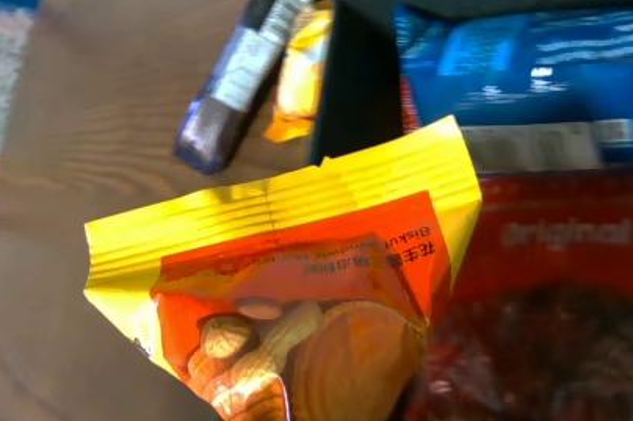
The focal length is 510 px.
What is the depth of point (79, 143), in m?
0.492
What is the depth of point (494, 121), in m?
0.118
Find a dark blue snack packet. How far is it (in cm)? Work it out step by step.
Location: (577, 89)
Opposite edges: (603, 10), (611, 163)
Span in pixels = √((611 − 603)² + (163 − 10)²) = 153 px
Physical span ≈ 3.3 cm
Depth = focal length × physical span / span in pixels = 510 × 3.3 / 153 = 11.0 cm
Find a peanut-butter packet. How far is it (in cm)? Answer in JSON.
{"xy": [270, 280], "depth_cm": 7.6}
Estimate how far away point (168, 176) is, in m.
0.356
